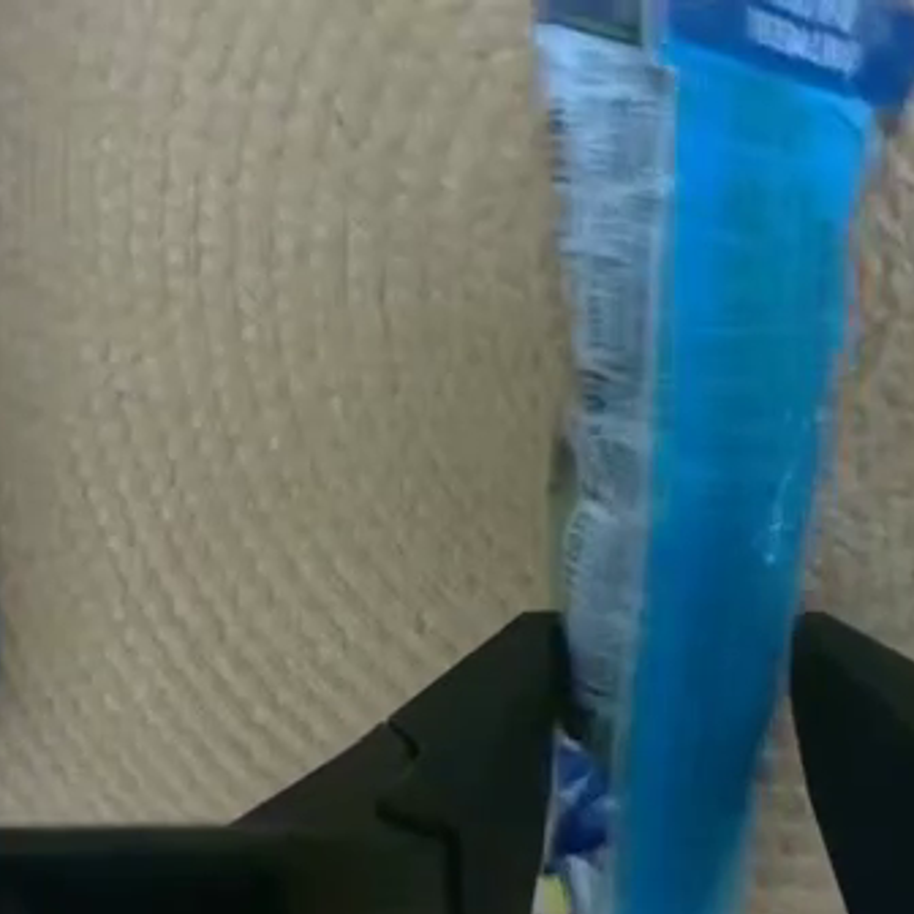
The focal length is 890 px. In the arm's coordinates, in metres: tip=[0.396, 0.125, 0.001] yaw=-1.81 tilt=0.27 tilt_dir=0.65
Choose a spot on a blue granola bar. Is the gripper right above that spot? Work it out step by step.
Blue granola bar: pixel (738, 463)
Going straight down, the gripper lands at: (677, 644)
Offset right in the image ≈ 0.007 m
Offset up in the image ≈ 0.025 m
Image right, in the arm's axes = (cos(yaw), sin(yaw)) = (cos(-1.81), sin(-1.81)) = (-0.237, -0.972)
Image up, in the arm's axes = (-sin(yaw), cos(yaw)) = (0.972, -0.237)
Move = offset right × image right + offset up × image up = 0.007 × (-0.237, -0.972) + 0.025 × (0.972, -0.237) = (0.023, -0.013) m
Goal = tip + move = (0.396, 0.125) + (0.023, -0.013) = (0.419, 0.112) m
Length of the move = √(0.023² + (-0.013)²) = 0.026 m
Lined up (within 0.02 m)? 0.026 ≥ 0.02, so no
